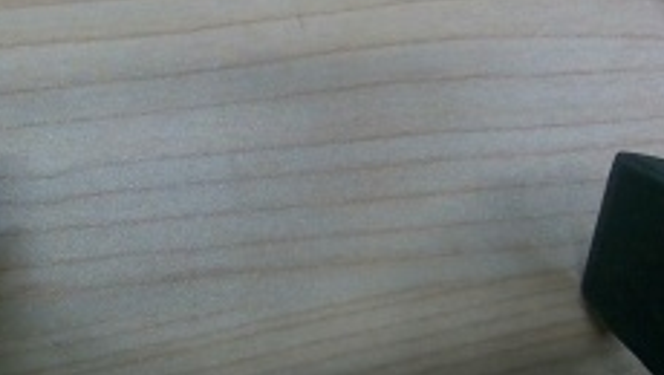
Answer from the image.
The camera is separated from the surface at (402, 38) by 4.6 inches.
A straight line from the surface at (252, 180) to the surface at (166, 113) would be 0.8 inches long.
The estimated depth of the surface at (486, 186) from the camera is 4.3 inches.
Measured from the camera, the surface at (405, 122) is 4.4 inches away.
